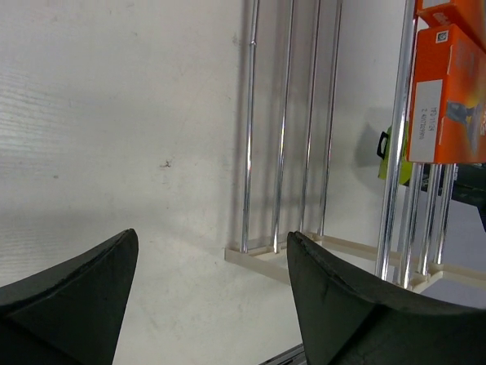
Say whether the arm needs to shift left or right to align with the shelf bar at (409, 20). right
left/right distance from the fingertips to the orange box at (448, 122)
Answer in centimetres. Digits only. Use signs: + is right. 17.0
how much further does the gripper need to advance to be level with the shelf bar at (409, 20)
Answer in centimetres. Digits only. 17.5
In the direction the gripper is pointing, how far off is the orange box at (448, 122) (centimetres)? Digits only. 11.4
